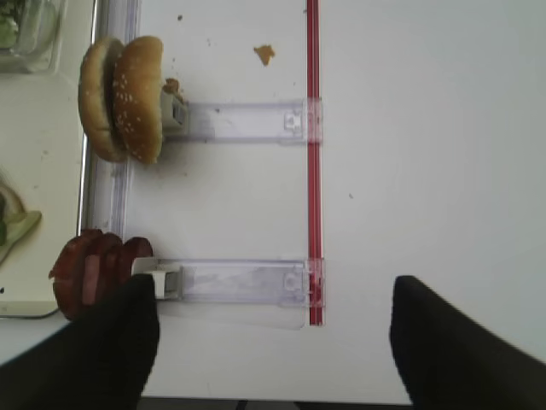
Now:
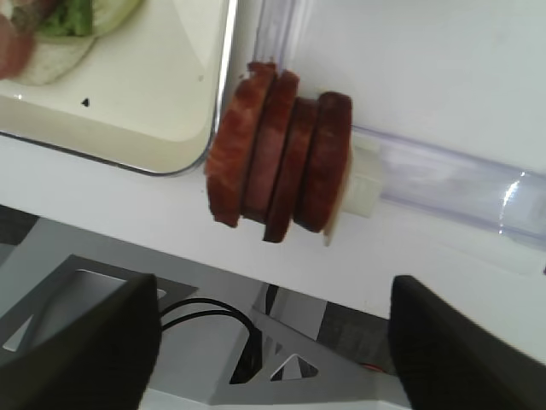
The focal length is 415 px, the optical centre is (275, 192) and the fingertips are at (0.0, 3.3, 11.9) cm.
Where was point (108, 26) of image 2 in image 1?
[15, 238]
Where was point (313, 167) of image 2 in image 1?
[119, 271]
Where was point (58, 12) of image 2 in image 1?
out of view
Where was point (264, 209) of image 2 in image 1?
[93, 303]
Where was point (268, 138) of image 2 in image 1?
[90, 260]
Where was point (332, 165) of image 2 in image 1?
[126, 267]
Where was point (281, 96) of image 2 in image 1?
[100, 240]
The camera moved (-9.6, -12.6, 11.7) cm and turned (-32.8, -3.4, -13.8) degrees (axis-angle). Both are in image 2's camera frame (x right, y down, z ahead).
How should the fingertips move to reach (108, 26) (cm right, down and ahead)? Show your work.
Same point in image 1: (15, 238)
Lens distortion: small
With the camera's turn undone = (15, 238) rotated by (32.8, 3.4, 13.8) degrees = (39, -82)
Parallax in y = -82 - 26 = -108 px
Pixels from centre = -82 - 192 = -274 px
Depth = (focal length * move down - pixels from centre * move ahead) / parallax = (415 * (-12.6) - (-274) * 11.7) / (-108) = (-5229 - (-3205.8)) / (-108) = -2023.2 / (-108) = 18.7 cm
Right of the camera = (x - centre x) * depth / focal length = (108 - 275) * 18.7 / 415 = -7.5 cm
Down from the camera = (y - centre y) * depth / focal length = (26 - 192) * 18.7 / 415 = -7.5 cm
From the fingertips = (right, down, depth) - fingertips = (-7.5, -7.5, 18.7) - (0.0, 3.3, 11.9) = (-7.5, -10.8, 6.8) cm
Between the fingers? no
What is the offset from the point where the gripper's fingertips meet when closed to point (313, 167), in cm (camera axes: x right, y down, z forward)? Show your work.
Same point in image 1: (119, 271)
Lens distortion: small
With the camera's turn undone = (119, 271) rotated by (32.8, 3.4, 13.8) degrees = (150, -14)
Parallax in y = -14 - 167 = -181 px
Pixels from centre = -14 - 192 = -206 px
Depth = (focal length * move down - pixels from centre * move ahead) / parallax = (415 * (-12.6) - (-206) * 11.7) / (-181) = (-5229 - (-2410.2)) / (-181) = -2818.8 / (-181) = 15.6 cm
Right of the camera = (x - centre x) * depth / focal length = (313 - 275) * 15.6 / 415 = 1.4 cm
Down from the camera = (y - centre y) * depth / focal length = (167 - 192) * 15.6 / 415 = -0.9 cm
From the fingertips = (right, down, depth) - fingertips = (1.4, -0.9, 15.6) - (0.0, 3.3, 11.9) = (1.4, -4.2, 3.7) cm
Between the fingers? no
